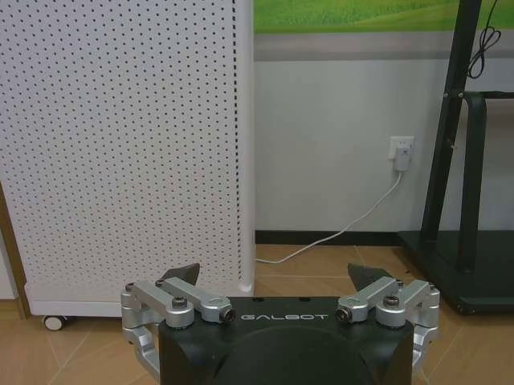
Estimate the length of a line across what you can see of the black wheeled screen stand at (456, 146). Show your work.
Real size: about 80.8 cm
Opposite edges: (456, 21), (456, 308)
Size in the image = 308 - 21 = 287 px
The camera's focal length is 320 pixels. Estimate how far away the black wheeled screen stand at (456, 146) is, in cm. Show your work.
Distance from the camera = focal length * real size / size in the image = 320 * 80.8 / 287 = 90.1 cm
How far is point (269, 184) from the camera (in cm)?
120.8
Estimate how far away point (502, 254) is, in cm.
100.3
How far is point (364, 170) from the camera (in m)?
1.173
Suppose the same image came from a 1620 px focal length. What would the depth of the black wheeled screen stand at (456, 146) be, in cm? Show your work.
Distance from the camera = focal length * real size / size in the image = 1620 * 80.8 / 287 = 456.1 cm
